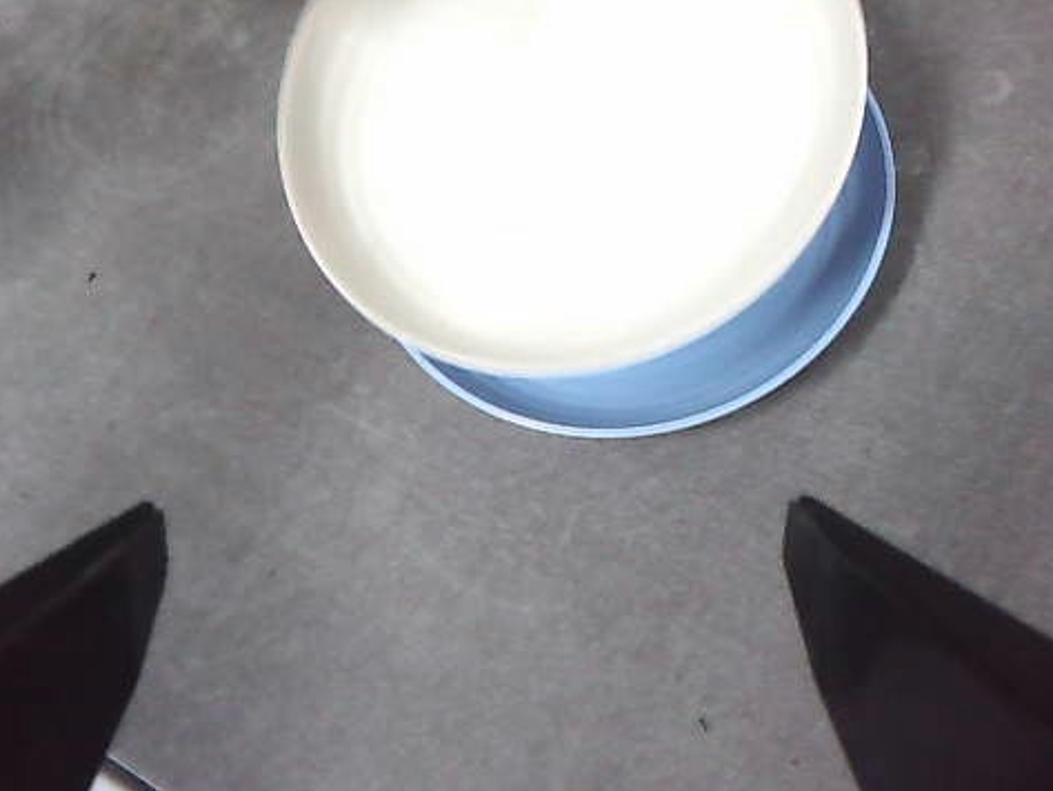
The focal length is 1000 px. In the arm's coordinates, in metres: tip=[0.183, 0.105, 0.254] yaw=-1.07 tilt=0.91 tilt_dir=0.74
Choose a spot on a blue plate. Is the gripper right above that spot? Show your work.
Blue plate: pixel (736, 363)
Going straight down, the gripper lands at: (683, 727)
Gap right in the image: about 0.030 m
Gap up in the image: about 0.116 m
Image right, in the arm's axes = (cos(yaw), sin(yaw)) = (cos(-1.07), sin(-1.07)) = (0.480, -0.877)
Image up, in the arm's axes = (-sin(yaw), cos(yaw)) = (0.877, 0.480)
Move = gap right * image right + gap up * image up = 0.030 * (0.480, -0.877) + 0.116 * (0.877, 0.480) = (0.116, 0.029) m
Goal = tip + move = (0.183, 0.105) + (0.116, 0.029) = (0.299, 0.134) m
Length of the move = sqrt(0.116^2 + 0.029^2) = 0.120 m
Lined up (within 0.02 m)? 0.120 >= 0.02, so no
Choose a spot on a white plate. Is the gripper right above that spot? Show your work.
White plate: pixel (569, 134)
Going straight down, the gripper lands at: (683, 727)
Gap right in the image: about -0.019 m
Gap up in the image: about 0.200 m
Image right, in the arm's axes = (cos(yaw), sin(yaw)) = (cos(-1.07), sin(-1.07)) = (0.480, -0.877)
Image up, in the arm's axes = (-sin(yaw), cos(yaw)) = (0.877, 0.480)
Move = gap right * image right + gap up * image up = -0.019 * (0.480, -0.877) + 0.200 * (0.877, 0.480) = (0.166, 0.113) m
Goal = tip + move = (0.183, 0.105) + (0.166, 0.113) = (0.349, 0.218) m
Length of the move = sqrt(0.166^2 + 0.113^2) = 0.201 m
Lined up (within 0.02 m)? 0.201 >= 0.02, so no
